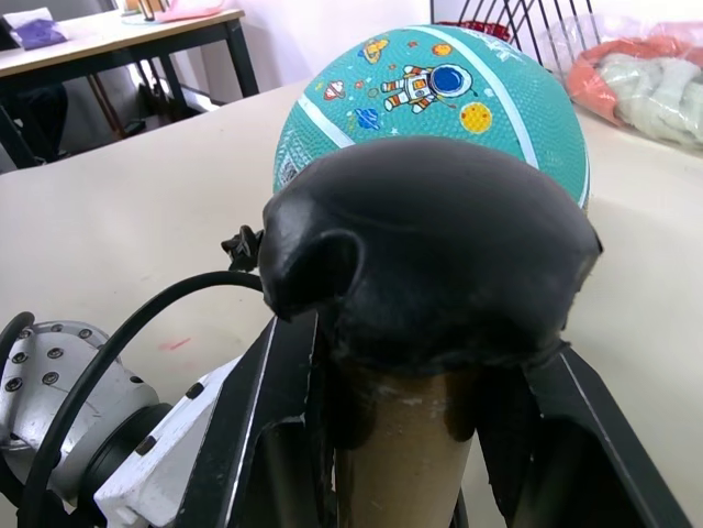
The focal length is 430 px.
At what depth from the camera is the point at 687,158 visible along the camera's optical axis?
0.390 meters

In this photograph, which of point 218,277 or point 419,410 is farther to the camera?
point 218,277

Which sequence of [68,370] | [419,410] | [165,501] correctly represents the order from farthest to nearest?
1. [68,370]
2. [165,501]
3. [419,410]

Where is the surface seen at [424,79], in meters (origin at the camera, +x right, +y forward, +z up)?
(0.029, 0.173, 0.073)

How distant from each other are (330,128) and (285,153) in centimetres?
3.5

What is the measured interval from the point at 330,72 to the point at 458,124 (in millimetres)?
75

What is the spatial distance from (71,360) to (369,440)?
16.3cm

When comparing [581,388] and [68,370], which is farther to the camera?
[68,370]

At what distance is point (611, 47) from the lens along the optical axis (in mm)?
473

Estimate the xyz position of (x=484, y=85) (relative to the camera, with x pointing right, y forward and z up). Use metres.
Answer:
(0.053, 0.171, 0.070)

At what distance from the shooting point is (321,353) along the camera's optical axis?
7.0 centimetres

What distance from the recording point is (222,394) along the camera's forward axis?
6.4 centimetres

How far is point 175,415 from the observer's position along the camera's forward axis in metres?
0.154

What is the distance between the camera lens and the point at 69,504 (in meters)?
0.168

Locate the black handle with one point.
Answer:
(422, 246)

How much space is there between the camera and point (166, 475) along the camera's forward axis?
0.133m

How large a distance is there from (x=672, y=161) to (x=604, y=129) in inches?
3.36

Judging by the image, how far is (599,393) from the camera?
0.214ft
